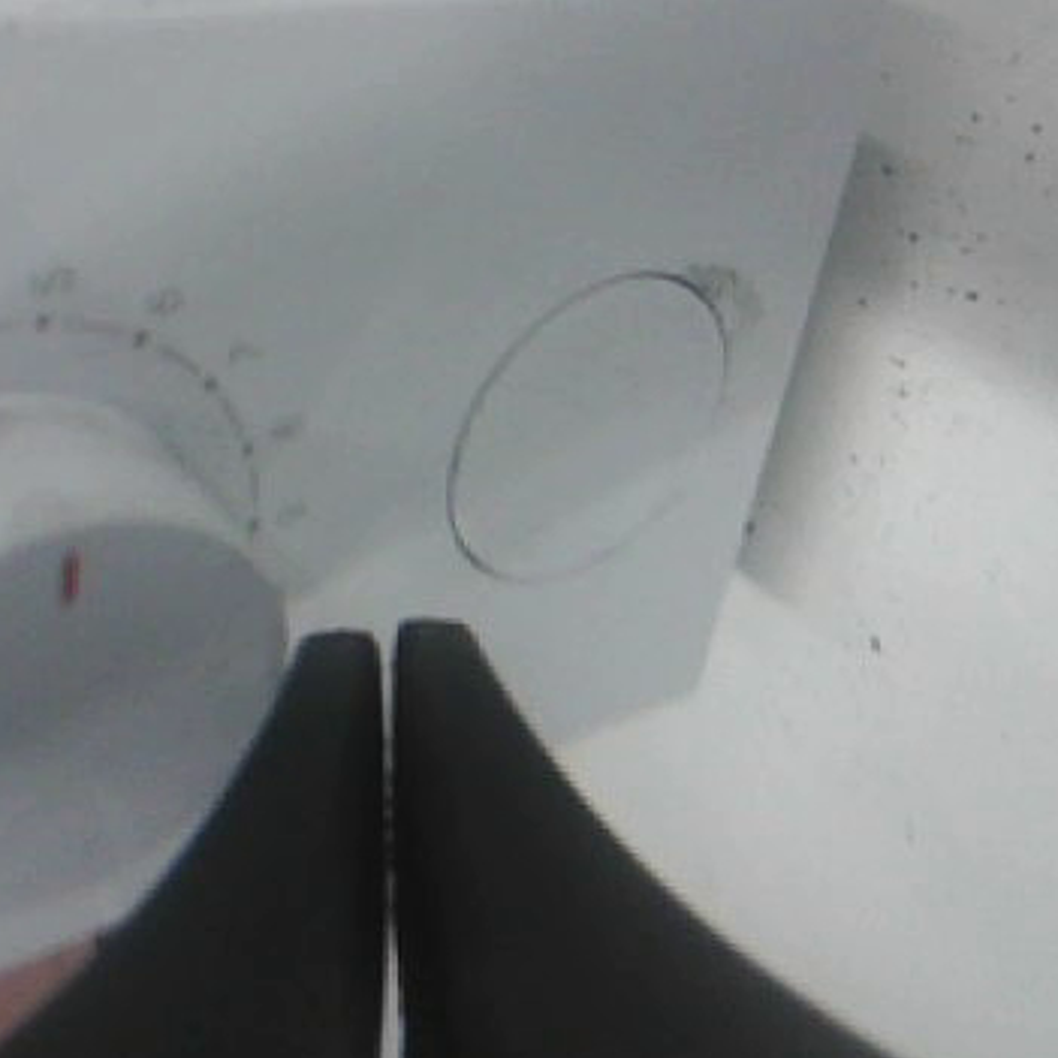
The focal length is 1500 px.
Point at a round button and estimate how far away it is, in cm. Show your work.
Pixel: (580, 429)
Opposite edges: (516, 578), (654, 276)
Size in pixels = √((654 − 516)² + (578 − 276)²) = 332 px
Physical size ≈ 3.2 cm
Distance from the camera = focal length × physical size ÷ size in pixels = 1500 × 3.2 ÷ 332 = 14.5 cm
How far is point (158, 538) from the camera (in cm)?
9.8
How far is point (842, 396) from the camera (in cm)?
17.3
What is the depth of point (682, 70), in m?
0.13
